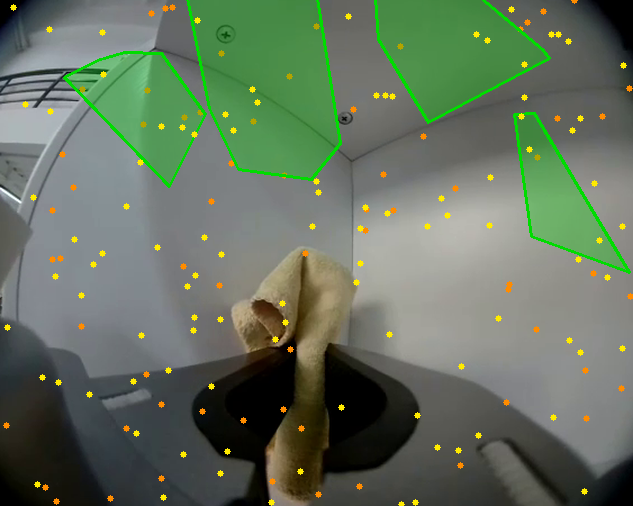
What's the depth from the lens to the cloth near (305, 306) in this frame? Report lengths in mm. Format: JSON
{"result_mm": 101}
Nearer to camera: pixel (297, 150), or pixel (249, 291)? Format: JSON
{"result": "pixel (249, 291)"}
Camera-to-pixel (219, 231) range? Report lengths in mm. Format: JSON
{"result_mm": 90}
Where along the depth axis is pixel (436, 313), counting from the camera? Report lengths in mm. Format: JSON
{"result_mm": 108}
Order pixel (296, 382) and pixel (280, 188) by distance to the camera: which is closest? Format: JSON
{"result": "pixel (296, 382)"}
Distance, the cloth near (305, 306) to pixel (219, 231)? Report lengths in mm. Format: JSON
{"result_mm": 68}
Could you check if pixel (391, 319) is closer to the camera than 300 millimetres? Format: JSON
{"result": true}
